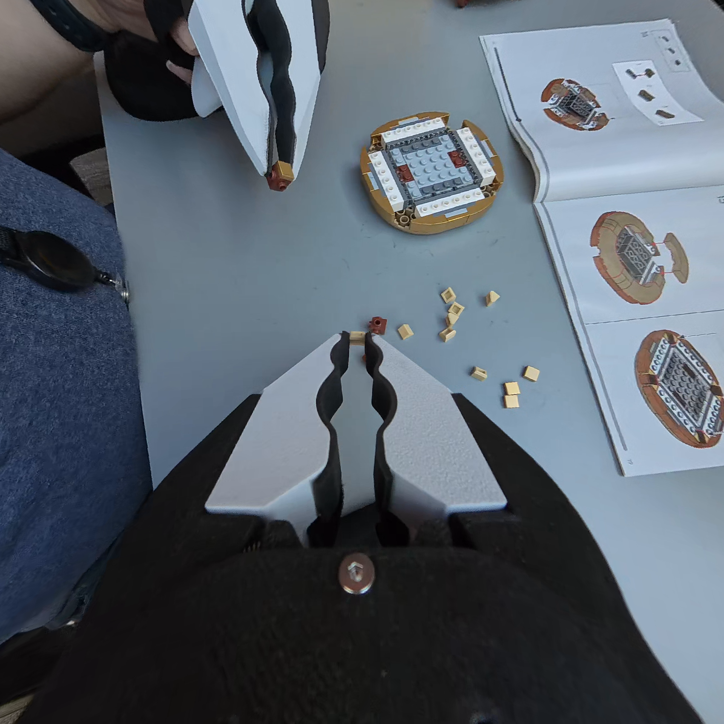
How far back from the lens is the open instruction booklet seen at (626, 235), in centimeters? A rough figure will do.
Around 22 cm
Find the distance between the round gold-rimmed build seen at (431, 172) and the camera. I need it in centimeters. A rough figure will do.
Around 22 cm
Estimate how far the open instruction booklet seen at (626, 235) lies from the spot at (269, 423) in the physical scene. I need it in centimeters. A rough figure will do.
Around 28 cm
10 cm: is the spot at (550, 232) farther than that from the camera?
Yep
